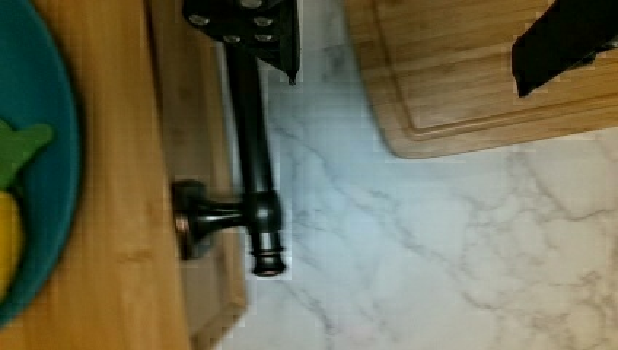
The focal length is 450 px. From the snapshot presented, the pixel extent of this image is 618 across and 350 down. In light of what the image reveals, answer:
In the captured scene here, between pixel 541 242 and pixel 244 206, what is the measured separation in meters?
0.238

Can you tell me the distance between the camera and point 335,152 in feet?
1.237

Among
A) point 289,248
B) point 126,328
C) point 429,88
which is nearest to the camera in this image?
point 126,328

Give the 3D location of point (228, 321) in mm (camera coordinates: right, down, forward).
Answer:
(-65, 111, 332)

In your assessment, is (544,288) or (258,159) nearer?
(258,159)

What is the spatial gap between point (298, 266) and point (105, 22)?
0.231 m

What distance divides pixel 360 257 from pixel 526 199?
0.141 metres

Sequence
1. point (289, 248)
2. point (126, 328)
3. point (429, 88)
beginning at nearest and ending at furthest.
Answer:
point (126, 328)
point (429, 88)
point (289, 248)

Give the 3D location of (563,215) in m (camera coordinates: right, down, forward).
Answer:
(0.196, 0.035, 0.357)

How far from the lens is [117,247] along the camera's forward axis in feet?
0.854

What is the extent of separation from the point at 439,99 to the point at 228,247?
20.4 cm

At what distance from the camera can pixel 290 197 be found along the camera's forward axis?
0.382 metres

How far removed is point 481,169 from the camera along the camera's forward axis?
0.363 metres

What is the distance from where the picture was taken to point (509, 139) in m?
0.347

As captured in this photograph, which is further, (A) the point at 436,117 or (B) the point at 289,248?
(B) the point at 289,248

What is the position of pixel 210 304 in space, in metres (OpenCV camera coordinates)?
(-0.073, 0.093, 0.313)

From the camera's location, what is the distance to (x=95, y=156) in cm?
26.0

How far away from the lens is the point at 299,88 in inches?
14.96

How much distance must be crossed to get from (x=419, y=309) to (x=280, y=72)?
0.229 m

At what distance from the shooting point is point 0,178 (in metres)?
0.240

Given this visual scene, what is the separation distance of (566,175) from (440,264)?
12.0 cm

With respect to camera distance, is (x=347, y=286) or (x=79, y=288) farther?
(x=347, y=286)

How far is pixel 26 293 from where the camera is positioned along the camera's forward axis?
24.2 centimetres
